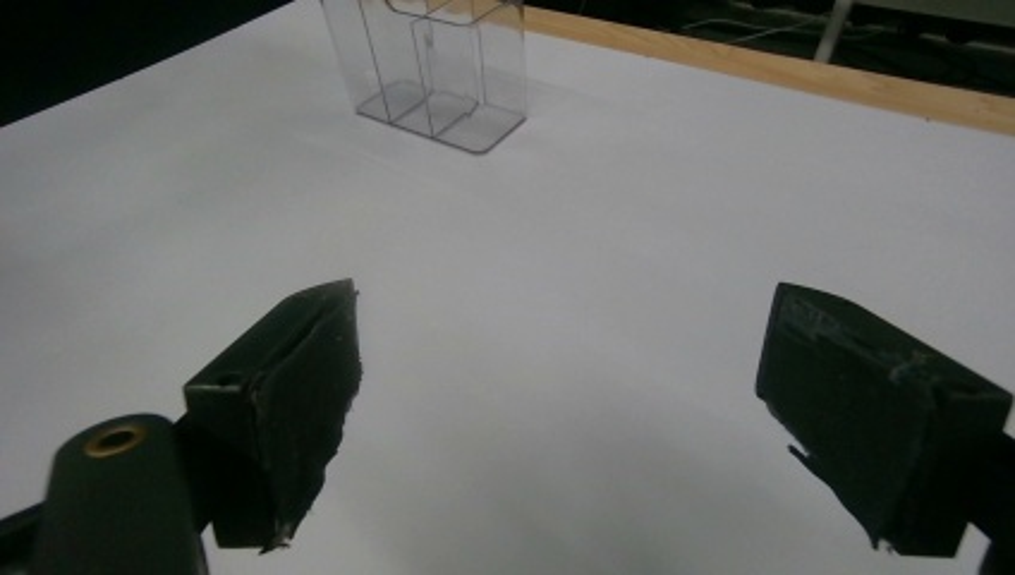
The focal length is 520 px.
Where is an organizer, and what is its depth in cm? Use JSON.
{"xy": [432, 53], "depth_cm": 31.1}
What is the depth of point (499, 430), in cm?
21.8
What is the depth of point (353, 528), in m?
0.195
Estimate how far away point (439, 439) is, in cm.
21.7
